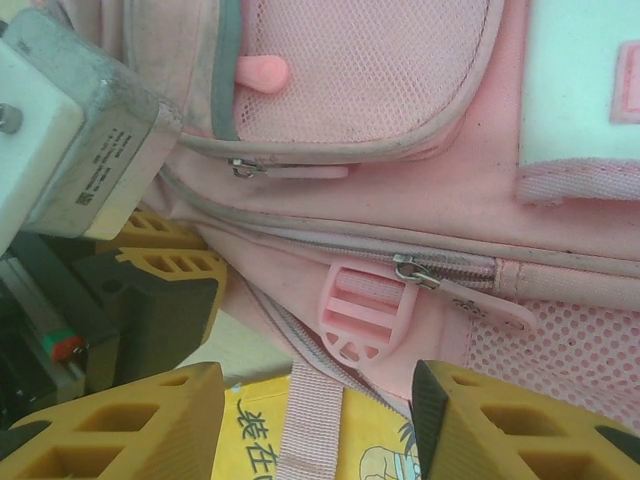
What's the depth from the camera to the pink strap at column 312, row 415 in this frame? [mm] ~172 mm
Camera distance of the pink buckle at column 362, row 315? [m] ~0.138 m
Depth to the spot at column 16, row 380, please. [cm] ~9.9 cm
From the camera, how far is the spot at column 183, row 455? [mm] ~70 mm
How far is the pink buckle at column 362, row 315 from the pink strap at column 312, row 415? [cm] ~6.4 cm
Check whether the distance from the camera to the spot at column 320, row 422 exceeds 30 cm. no
